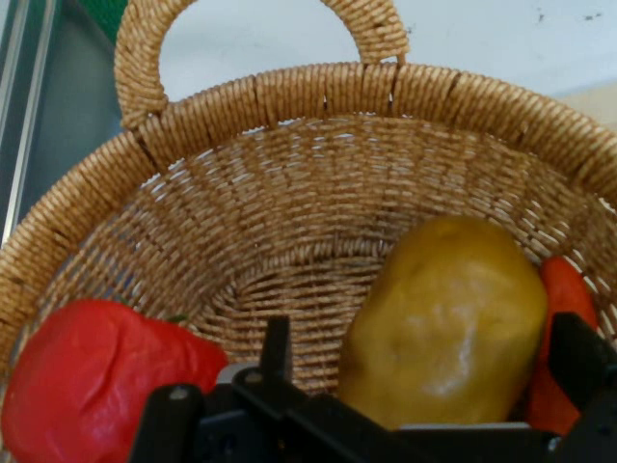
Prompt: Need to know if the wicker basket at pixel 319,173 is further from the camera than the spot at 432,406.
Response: yes

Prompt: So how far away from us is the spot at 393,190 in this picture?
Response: 247 millimeters

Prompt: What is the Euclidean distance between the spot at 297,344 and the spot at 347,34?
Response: 189 millimeters

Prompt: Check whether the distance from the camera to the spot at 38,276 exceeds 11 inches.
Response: no

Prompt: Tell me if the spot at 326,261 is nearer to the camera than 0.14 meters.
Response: no

